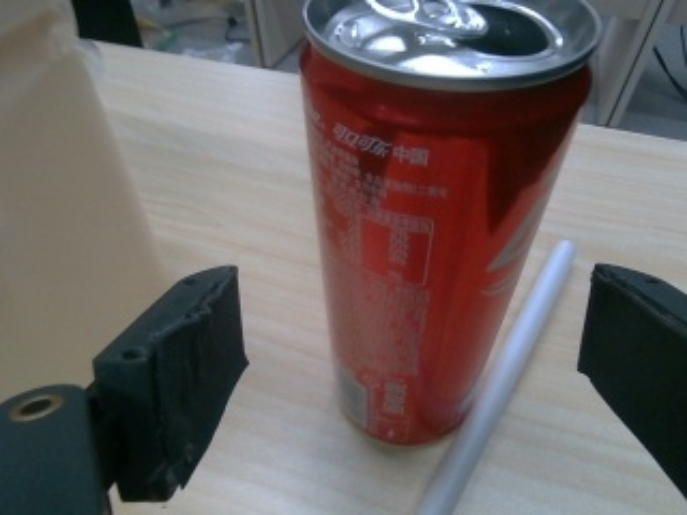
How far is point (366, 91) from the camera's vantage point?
0.088 metres

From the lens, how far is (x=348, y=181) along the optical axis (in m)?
0.102

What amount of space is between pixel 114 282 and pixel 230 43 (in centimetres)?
184.7

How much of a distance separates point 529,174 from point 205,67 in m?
0.354

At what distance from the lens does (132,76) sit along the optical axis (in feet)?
1.242

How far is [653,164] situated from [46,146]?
1.055ft

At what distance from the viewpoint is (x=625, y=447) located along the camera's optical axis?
17.3 cm

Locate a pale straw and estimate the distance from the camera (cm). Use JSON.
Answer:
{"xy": [503, 376], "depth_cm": 19.4}

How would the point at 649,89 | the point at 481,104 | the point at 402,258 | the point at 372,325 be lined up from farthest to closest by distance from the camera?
1. the point at 649,89
2. the point at 372,325
3. the point at 402,258
4. the point at 481,104

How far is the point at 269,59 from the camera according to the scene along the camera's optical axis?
1687 mm

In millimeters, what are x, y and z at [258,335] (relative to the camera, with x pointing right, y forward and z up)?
(-38, 213, -35)

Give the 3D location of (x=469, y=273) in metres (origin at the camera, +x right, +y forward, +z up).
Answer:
(0.031, 0.114, -0.004)

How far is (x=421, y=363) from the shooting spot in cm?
14.0

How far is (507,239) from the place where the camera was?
11.0cm

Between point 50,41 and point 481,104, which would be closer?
point 481,104

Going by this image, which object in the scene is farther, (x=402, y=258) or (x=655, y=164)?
(x=655, y=164)

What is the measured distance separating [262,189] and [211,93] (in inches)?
4.92

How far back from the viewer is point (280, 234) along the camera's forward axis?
25.5 centimetres
